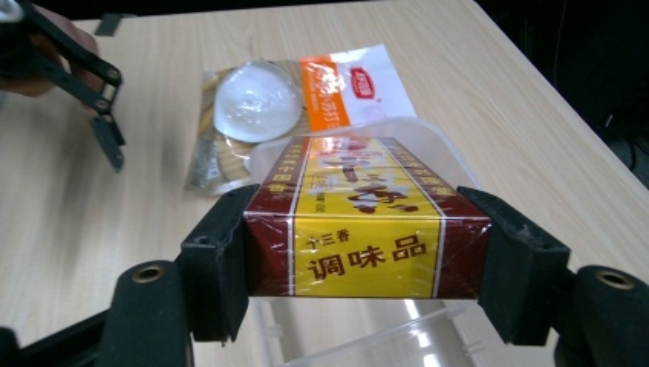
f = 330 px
The straight-line distance between the container at (383, 341) and the snack bag at (282, 107) is 8.5 inches.
The range from the camera to the surface at (452, 51) is 17.2 inches.
The distance from the surface at (146, 61) to the box at (365, 230) is 15.8 inches.
Measured from the camera, the snack bag at (282, 107) is 12.4 inches away.
The distance from the surface at (475, 34) to the surface at (510, 251) is 19.1 inches.
